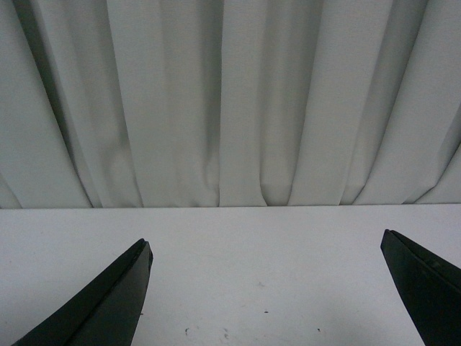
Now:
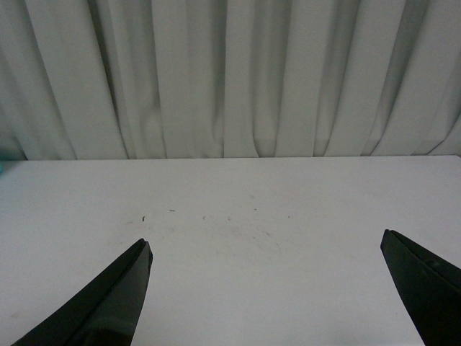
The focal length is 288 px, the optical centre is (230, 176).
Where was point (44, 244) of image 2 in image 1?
[42, 244]
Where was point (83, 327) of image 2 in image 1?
on the gripper
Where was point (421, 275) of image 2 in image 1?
on the gripper
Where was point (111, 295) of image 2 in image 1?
on the gripper
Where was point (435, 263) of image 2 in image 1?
on the gripper
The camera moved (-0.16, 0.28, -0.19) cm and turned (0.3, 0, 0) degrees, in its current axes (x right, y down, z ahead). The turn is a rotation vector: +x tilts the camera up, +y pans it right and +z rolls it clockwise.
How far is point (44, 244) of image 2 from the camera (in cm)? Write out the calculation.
Match in image 1: (42, 244)
Lens distortion: small
With the camera's turn undone = (42, 244) rotated by (-0.3, 0, 0) degrees = (42, 246)
Parallax in x = 42 - 44 = -2 px, too small to triangulate
Depth by eye ≈ 46.9 cm
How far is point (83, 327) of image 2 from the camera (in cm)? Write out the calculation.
Match in image 1: it moves with the camera, so can't triangulate
Depth by eye ≈ 6.3 cm
